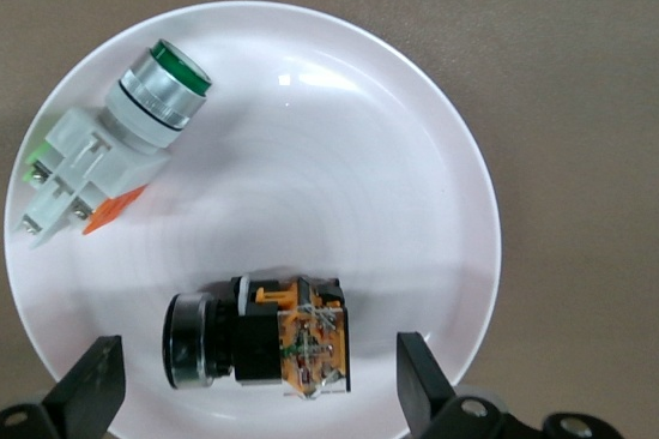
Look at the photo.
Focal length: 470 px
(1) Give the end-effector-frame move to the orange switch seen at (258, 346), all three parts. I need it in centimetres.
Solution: I'd say 0.1 cm left, 0.3 cm down and 0.3 cm forward.
